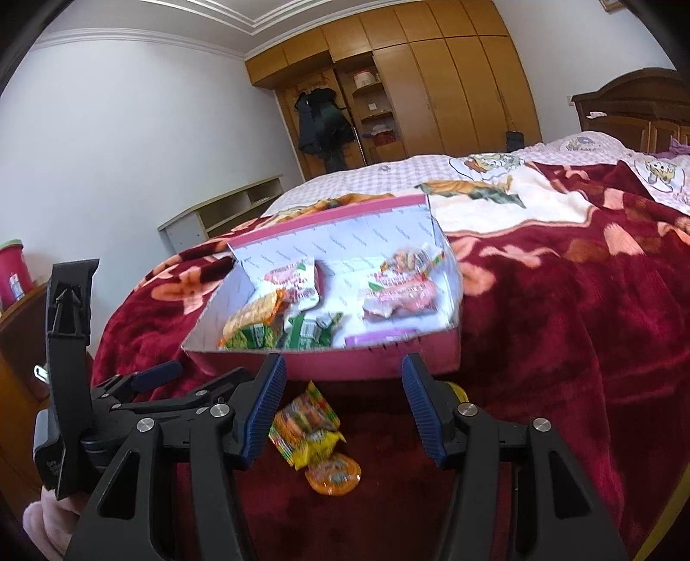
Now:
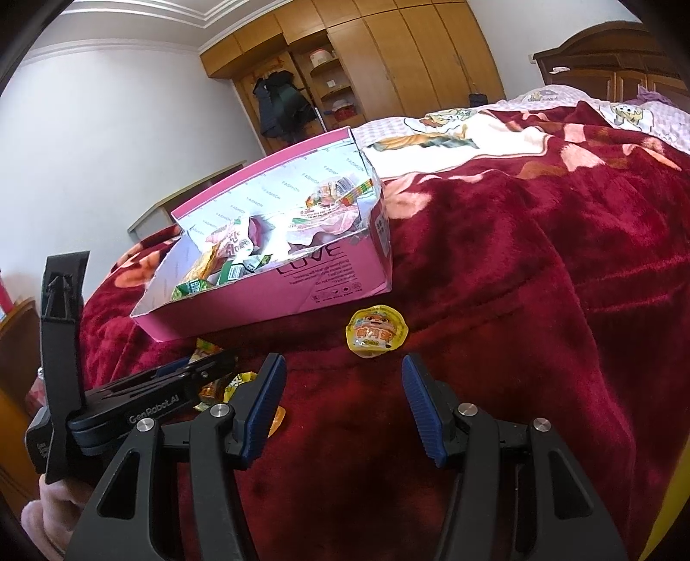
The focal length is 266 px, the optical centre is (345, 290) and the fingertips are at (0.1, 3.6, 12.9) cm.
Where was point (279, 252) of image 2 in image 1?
[353, 316]
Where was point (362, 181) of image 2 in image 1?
[436, 253]
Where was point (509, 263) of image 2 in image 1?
[558, 361]
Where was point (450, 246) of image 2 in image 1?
[509, 333]
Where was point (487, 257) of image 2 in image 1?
[540, 349]
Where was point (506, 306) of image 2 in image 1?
[551, 398]
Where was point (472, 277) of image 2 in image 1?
[525, 365]
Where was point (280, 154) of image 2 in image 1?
[353, 207]
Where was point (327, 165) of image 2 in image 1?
[399, 226]
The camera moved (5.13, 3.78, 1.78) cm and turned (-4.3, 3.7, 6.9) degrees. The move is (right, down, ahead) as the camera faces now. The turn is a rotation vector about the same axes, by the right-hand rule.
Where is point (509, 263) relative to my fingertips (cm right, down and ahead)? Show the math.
In image 1: (558, 361)
Lens distortion: too large to triangulate
Estimated depth ≈ 14.0 cm
Right of the camera ≈ 10.0 cm
Down from the camera ≈ -1.6 cm
From the fingertips = (right, down, depth) − fingertips = (10.0, -1.6, 14.0) − (0.1, 3.6, 12.9) = (9.9, -5.2, 1.1) cm
Is that point where the fingertips would close? no
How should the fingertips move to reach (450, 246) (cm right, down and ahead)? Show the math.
In image 1: (509, 333)
Lens distortion: too large to triangulate
Estimated depth ≈ 18.3 cm
Right of the camera ≈ 7.6 cm
Down from the camera ≈ -3.2 cm
From the fingertips = (right, down, depth) − fingertips = (7.6, -3.2, 18.3) − (0.1, 3.6, 12.9) = (7.5, -6.8, 5.4) cm
Is that point where the fingertips would close? no
